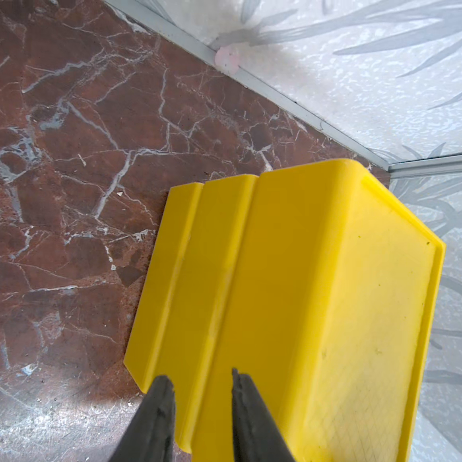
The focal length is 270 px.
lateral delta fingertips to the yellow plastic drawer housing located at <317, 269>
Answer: Right by 2.5 inches
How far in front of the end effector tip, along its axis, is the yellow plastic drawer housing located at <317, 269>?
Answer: 2.3 inches
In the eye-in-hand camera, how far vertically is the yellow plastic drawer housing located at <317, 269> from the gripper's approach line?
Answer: Up by 0.3 inches
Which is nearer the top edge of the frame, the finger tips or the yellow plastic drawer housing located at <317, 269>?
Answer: The yellow plastic drawer housing located at <317, 269>
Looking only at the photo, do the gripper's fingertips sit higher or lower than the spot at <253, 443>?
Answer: Higher
